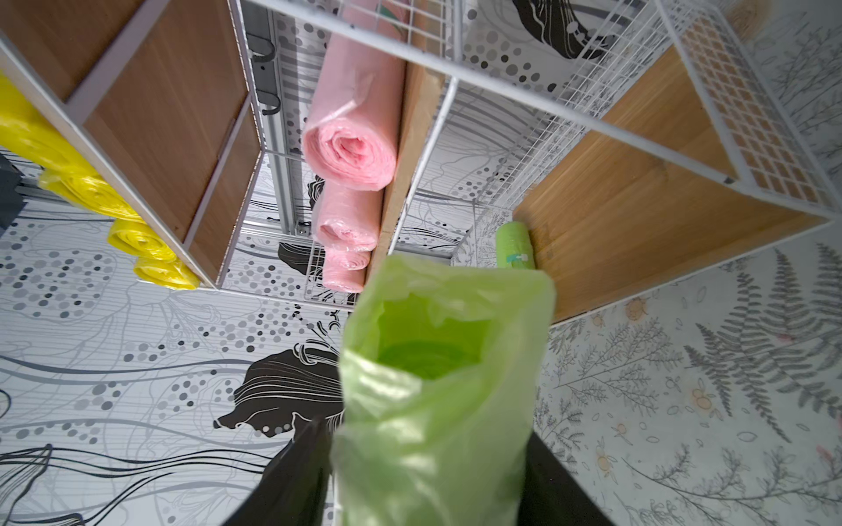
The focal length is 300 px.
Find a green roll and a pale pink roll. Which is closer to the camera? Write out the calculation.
Green roll: pixel (515, 256), depth ≈ 39.9 cm
Pale pink roll: pixel (346, 212), depth ≈ 20.3 cm
Compare the depths: 20.3 < 39.9
Closer: pale pink roll
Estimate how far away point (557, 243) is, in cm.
38.2
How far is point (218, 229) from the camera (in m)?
0.307
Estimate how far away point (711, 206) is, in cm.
22.5
